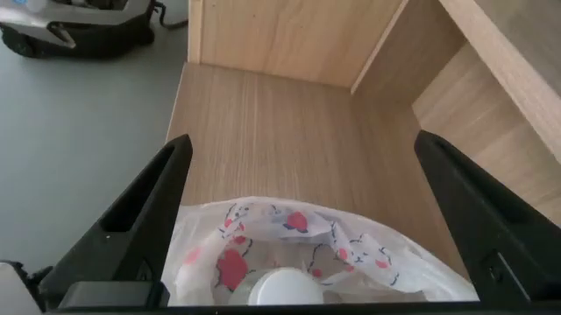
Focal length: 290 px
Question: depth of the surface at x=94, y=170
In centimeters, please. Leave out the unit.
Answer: 93.1

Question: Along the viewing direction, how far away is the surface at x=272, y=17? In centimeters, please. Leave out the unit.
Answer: 43.7

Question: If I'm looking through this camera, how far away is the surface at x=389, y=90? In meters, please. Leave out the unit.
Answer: 0.519

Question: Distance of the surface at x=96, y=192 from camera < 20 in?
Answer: no

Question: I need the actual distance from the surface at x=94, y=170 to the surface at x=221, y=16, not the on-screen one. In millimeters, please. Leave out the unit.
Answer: 764

